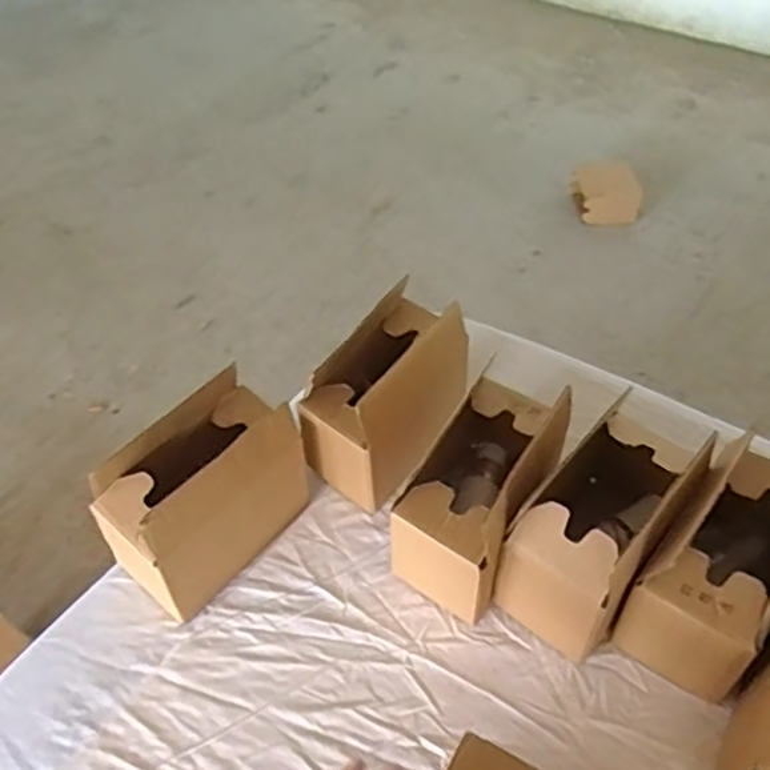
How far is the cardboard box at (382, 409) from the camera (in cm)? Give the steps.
Opposite edges: (456, 303), (320, 477)
Actual size ≈ 22.4 cm
Apparent size = √((456 − 320)² + (477 − 303)²) = 221 px
Focal length ≈ 750 px
Depth = focal length × actual size / apparent size = 750 × 22.4 / 221 = 76.0 cm
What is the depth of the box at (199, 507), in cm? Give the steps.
Opposite edges: (120, 565), (286, 404)
Actual size ≈ 21.6 cm
Apparent size = √((286 − 120)² + (565 − 404)²) = 231 px
Depth = focal length × actual size / apparent size = 750 × 21.6 / 231 = 70.1 cm
